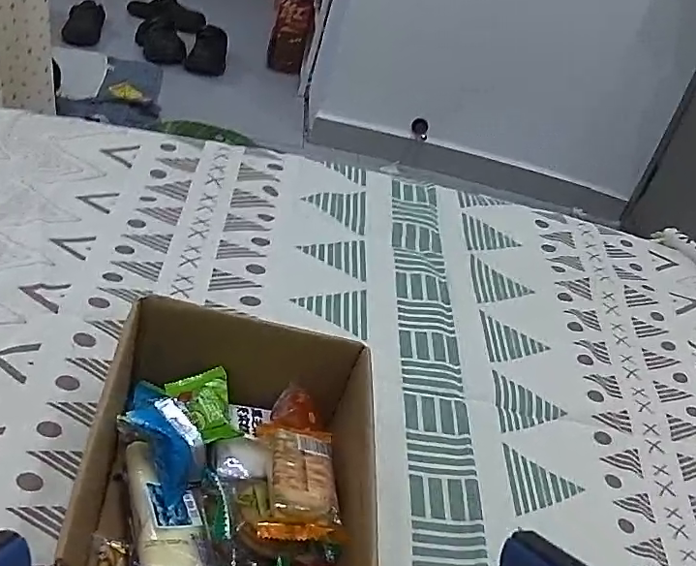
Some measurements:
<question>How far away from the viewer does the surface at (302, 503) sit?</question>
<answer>15 in.</answer>
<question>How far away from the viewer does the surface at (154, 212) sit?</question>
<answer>27 in.</answer>
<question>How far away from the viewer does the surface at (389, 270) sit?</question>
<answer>27 in.</answer>
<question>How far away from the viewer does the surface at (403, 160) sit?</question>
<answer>71 in.</answer>
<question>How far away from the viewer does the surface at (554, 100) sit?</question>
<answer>68 in.</answer>
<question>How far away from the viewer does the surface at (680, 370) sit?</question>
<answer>27 in.</answer>
